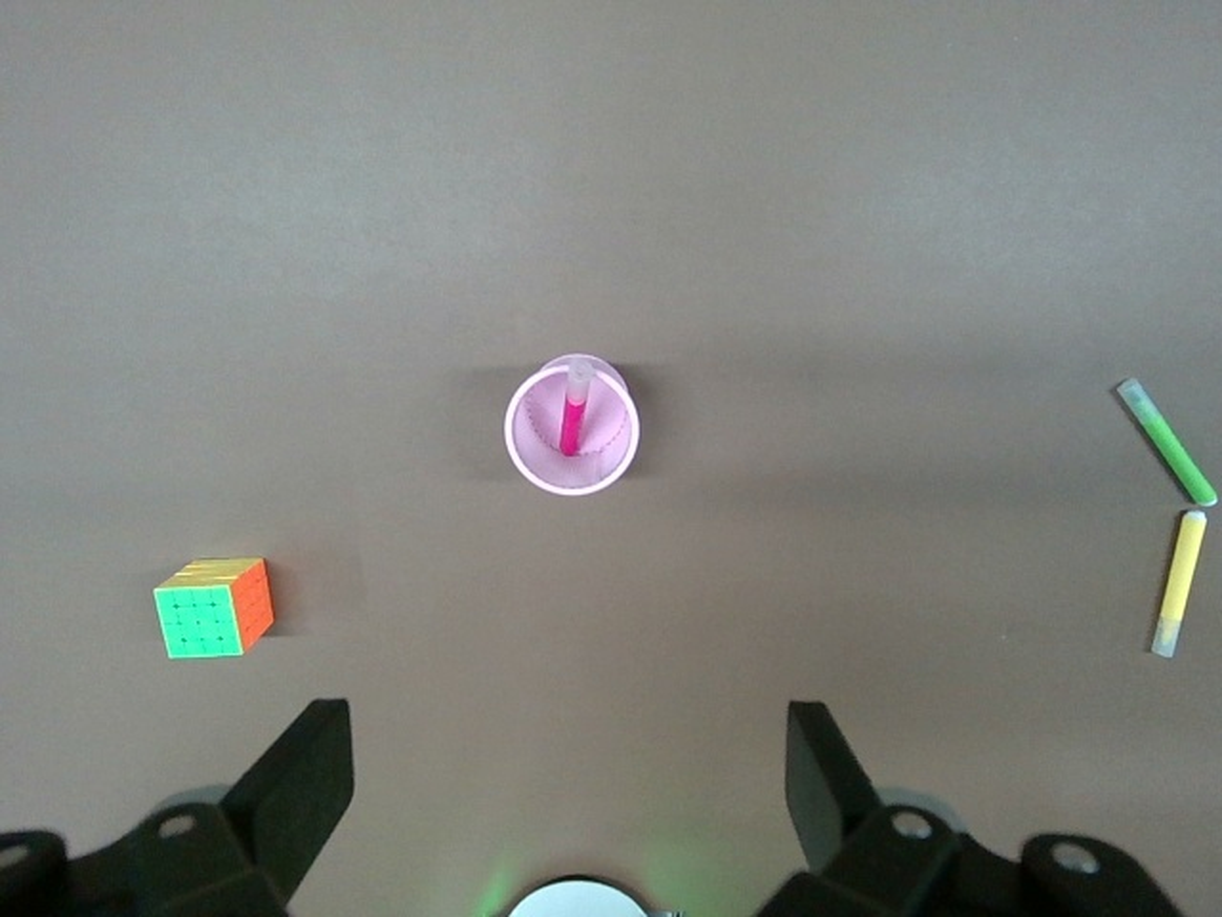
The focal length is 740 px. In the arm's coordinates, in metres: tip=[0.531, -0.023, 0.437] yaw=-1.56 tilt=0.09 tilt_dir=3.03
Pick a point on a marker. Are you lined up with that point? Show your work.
Marker: at (571, 423)
Going straight down, the gripper lands at: (609, 454)
Error right in the image: about -0.027 m
Error up in the image: about 0.025 m
Image right, in the arm's axes = (cos(yaw), sin(yaw)) = (cos(-1.56), sin(-1.56)) = (0.011, -1.000)
Image up, in the arm's axes = (-sin(yaw), cos(yaw)) = (1.000, 0.011)
Move = error right * image right + error up * image up = -0.027 * (0.011, -1.000) + 0.025 * (1.000, 0.011) = (0.025, 0.027) m
New position = tip + move = (0.531, -0.023) + (0.025, 0.027) = (0.556, 0.004) m
Distance to move = sqrt(0.025^2 + 0.027^2) = 0.037 m
Lined up (within 0.02 m)? 0.037 >= 0.02, so no
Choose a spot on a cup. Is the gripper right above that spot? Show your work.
Cup: at (615, 451)
Going straight down, the gripper lands at: (609, 454)
Error right in the image: about 0.005 m
Error up in the image: about 0.003 m
Image right, in the arm's axes = (cos(yaw), sin(yaw)) = (cos(-1.56), sin(-1.56)) = (0.011, -1.000)
Image up, in the arm's axes = (-sin(yaw), cos(yaw)) = (1.000, 0.011)
Move = error right * image right + error up * image up = 0.005 * (0.011, -1.000) + 0.003 * (1.000, 0.011) = (0.003, -0.005) m
New position = tip + move = (0.531, -0.023) + (0.003, -0.005) = (0.534, -0.028) m
Distance to move = sqrt(0.003^2 + (-0.005)^2) = 0.006 m
Lined up (within 0.02 m)? 0.006 < 0.02, so yes
